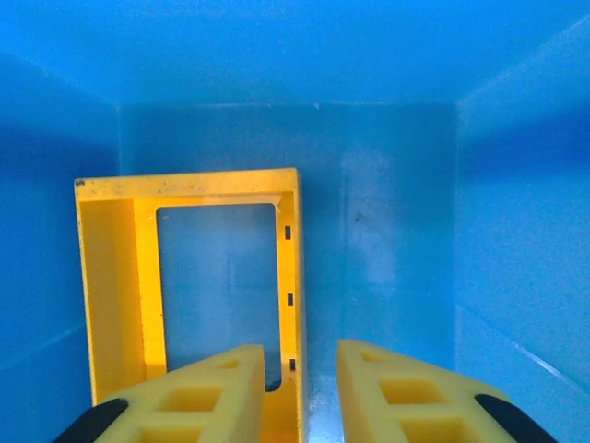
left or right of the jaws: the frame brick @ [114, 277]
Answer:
Left
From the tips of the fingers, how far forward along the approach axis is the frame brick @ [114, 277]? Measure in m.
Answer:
About 0.031 metres
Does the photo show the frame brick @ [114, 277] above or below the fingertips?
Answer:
Above
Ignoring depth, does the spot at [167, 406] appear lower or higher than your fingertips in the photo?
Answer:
Lower
